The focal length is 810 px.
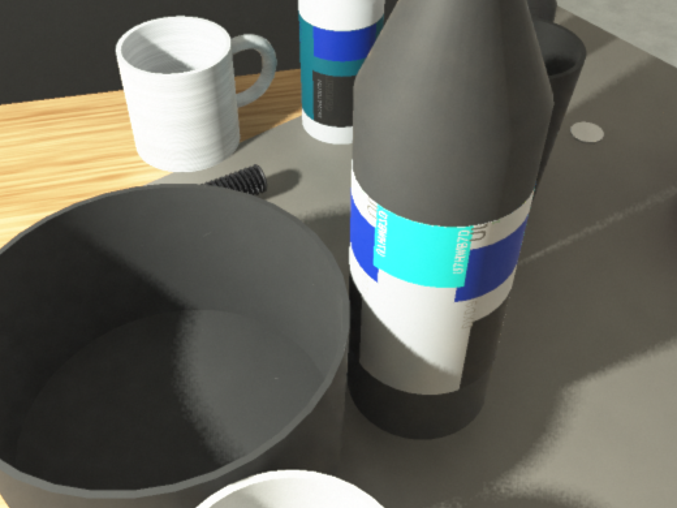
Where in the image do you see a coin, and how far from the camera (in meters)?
(586, 133), 0.590 meters

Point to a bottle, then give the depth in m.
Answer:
(336, 26), 0.515 m

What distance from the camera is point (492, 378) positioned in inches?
17.32

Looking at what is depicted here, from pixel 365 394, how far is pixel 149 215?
143 millimetres

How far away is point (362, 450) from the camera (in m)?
0.409

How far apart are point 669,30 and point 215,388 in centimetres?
240.7

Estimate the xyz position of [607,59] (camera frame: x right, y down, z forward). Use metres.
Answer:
(0.223, -0.162, 0.664)

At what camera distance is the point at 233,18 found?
895 mm

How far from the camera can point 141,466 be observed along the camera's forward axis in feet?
1.305

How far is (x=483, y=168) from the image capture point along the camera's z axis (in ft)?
0.940

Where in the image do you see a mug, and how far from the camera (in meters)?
[189, 102], 0.520 meters

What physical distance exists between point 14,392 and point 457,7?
0.286m

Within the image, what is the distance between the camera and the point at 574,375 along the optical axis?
1.448ft

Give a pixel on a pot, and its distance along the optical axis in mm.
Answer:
(145,361), 442 mm

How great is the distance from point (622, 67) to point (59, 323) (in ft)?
1.583

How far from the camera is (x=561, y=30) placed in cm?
48.2

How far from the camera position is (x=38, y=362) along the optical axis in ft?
1.379

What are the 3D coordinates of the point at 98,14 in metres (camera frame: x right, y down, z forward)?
(-0.255, -0.254, 0.856)
